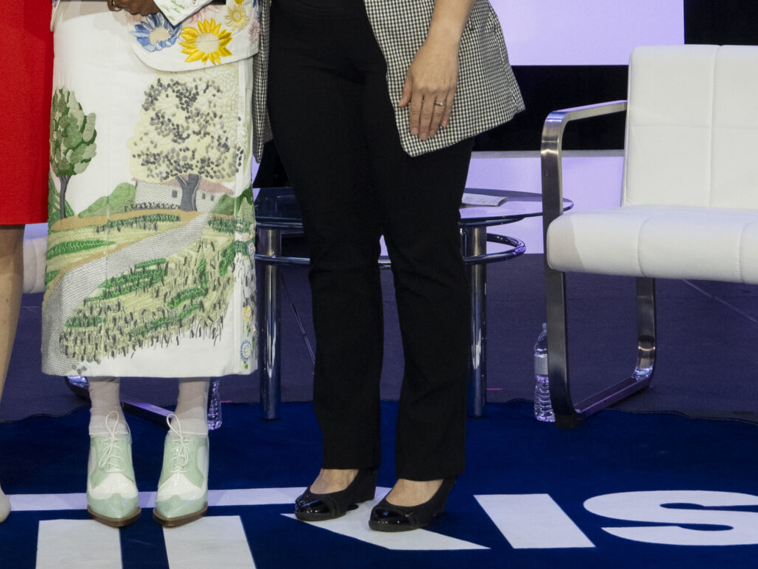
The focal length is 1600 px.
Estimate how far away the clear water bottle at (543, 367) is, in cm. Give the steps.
Edges: (543, 325), (550, 423)
Physical span ≈ 19.4 cm
Span in pixels = sqrt((550 - 543)^2 + (423 - 325)^2) = 98 px
Depth = focal length * physical span / span in pixels = 1600 * 19.4 / 98 = 316.7 cm
